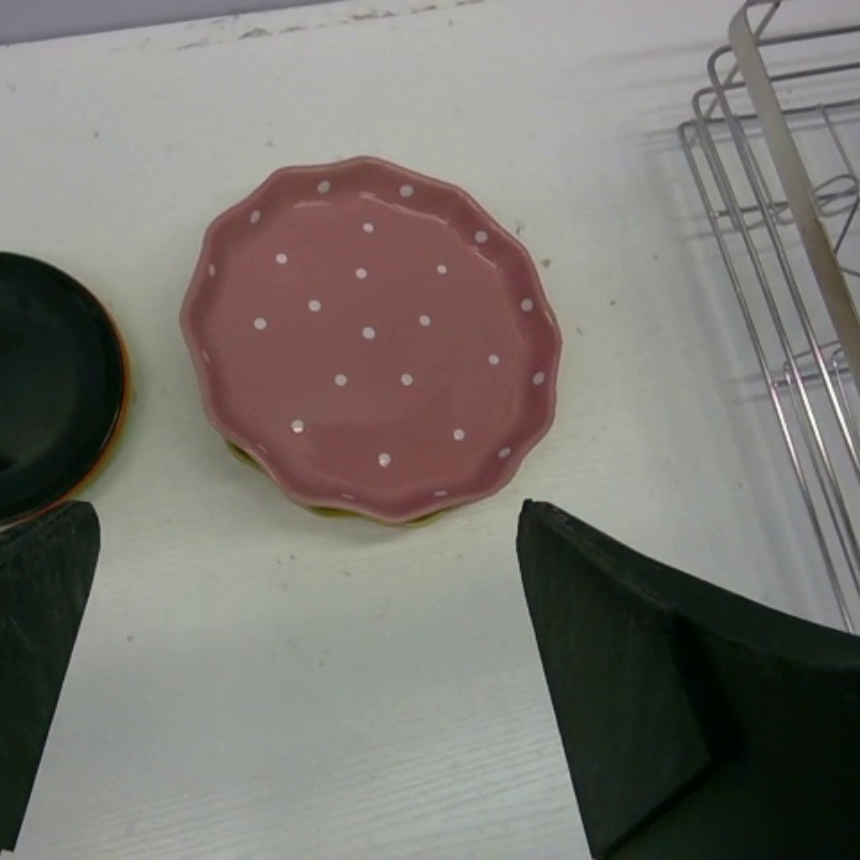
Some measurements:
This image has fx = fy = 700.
In the frame, are the jaws right or left of the pink plate @ <369, 326>?

left

With a forward move of 39 cm, do the fingertips end up beyond where they'd be level with the pink plate @ <369, 326>?

yes

